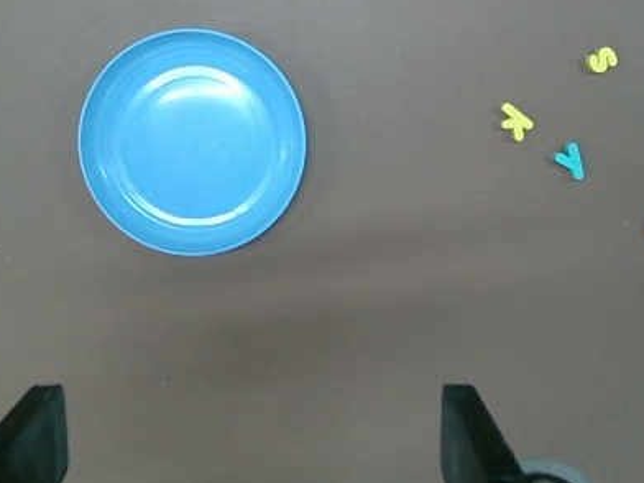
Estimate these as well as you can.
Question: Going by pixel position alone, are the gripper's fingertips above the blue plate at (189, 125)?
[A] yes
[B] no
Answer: B

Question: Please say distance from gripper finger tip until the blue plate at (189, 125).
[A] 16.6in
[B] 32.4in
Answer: A

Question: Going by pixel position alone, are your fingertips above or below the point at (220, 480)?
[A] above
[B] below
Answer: A

